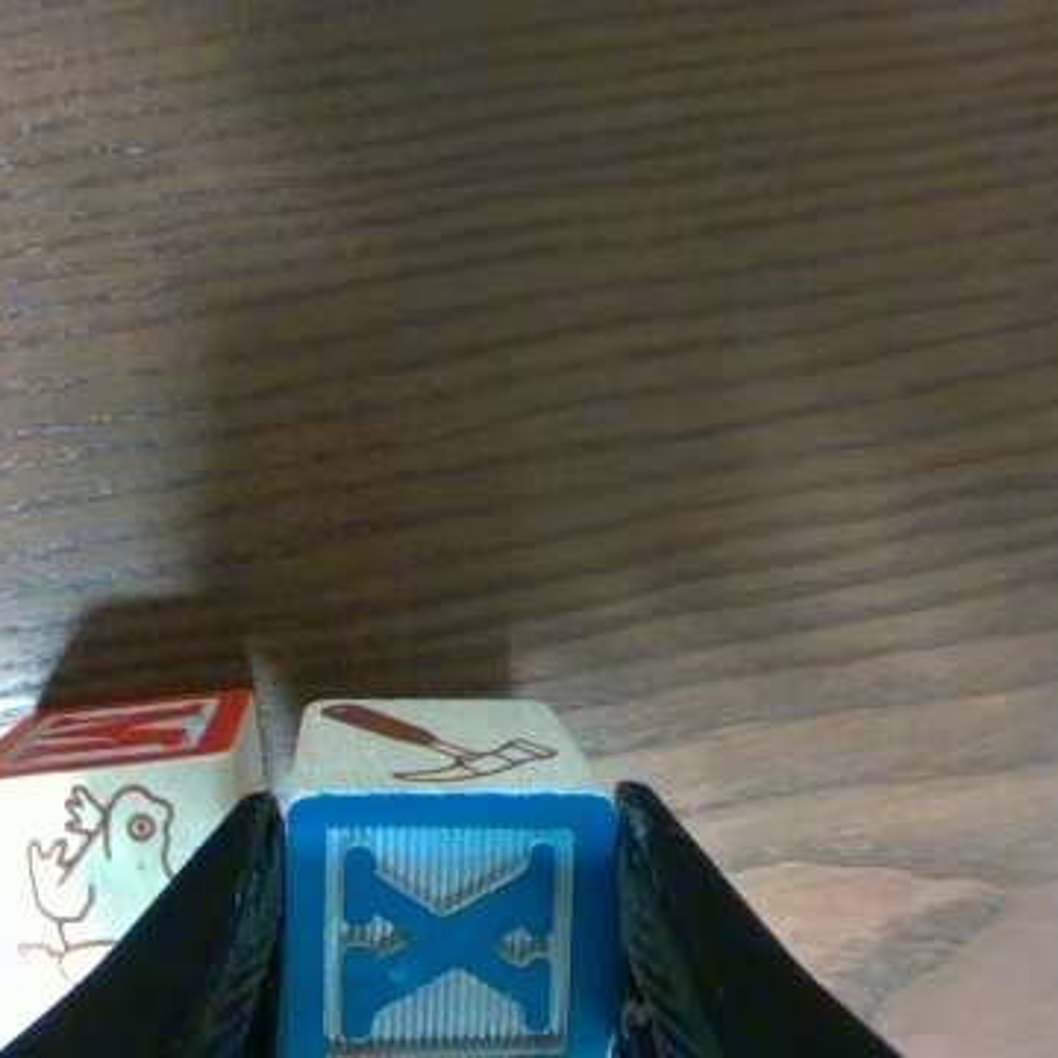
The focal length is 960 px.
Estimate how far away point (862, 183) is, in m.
0.14
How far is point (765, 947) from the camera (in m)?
0.06
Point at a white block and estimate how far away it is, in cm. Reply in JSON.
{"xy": [104, 789], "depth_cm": 10.0}
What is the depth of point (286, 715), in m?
0.13
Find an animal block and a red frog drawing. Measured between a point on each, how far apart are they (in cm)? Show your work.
Animal block: at (451, 824), depth ≈ 8.2 cm
Red frog drawing: at (110, 856), depth ≈ 10.0 cm
Offset across the image ≈ 3.7 cm
Depth offset = 10.0 − 8.2 = 1.8 cm
Total distance = √(offset across the image² + depth offset²) = √(3.7² + 1.8²) = 4.1 cm
